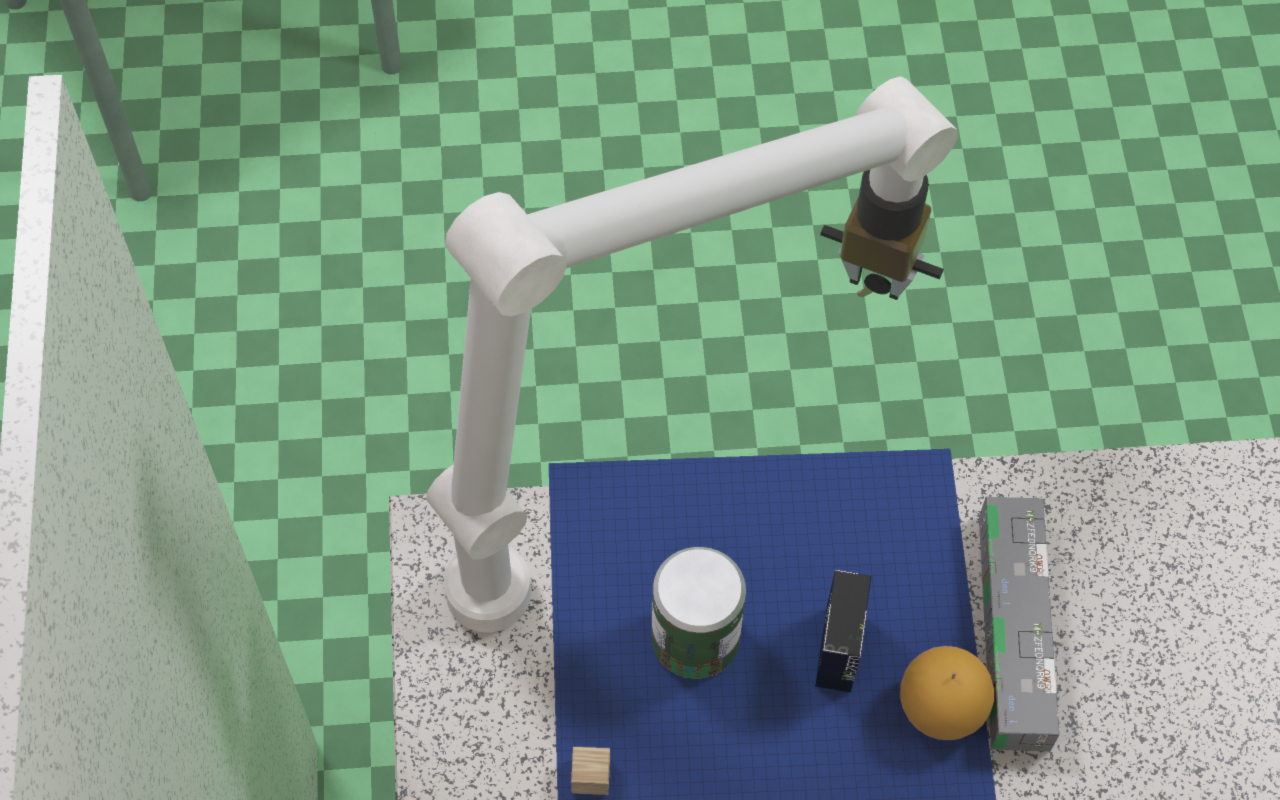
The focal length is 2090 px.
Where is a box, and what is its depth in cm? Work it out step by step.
Location: (843, 631)
Edges: (835, 689), (852, 573)
Size in pixels = sqrt((852 - 835)^2 + (689 - 573)^2) = 117 px
Real size: about 10.1 cm
Distance from the camera = focal length * real size / size in pixels = 2090 * 10.1 / 117 = 180.4 cm
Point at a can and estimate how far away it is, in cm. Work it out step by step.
Location: (697, 612)
Edges: (652, 610), (742, 615)
Size in pixels = sqrt((742 - 652)^2 + (615 - 610)^2) = 90 px
Real size: about 7.1 cm
Distance from the camera = focal length * real size / size in pixels = 2090 * 7.1 / 90 = 164.9 cm
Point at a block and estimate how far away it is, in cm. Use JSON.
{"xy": [590, 770], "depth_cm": 167.4}
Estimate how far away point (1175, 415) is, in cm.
260.2
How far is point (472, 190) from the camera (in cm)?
275.4
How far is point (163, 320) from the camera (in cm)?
265.5
